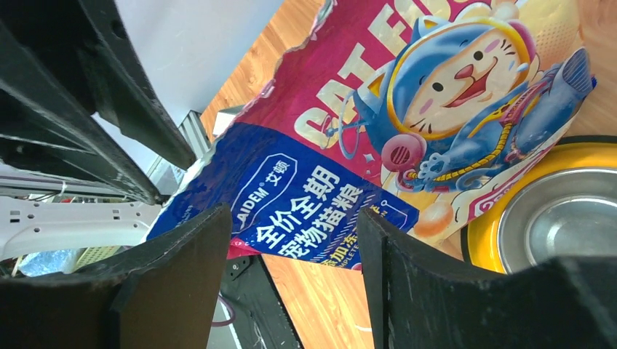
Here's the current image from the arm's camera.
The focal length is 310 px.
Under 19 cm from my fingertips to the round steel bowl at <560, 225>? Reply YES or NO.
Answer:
NO
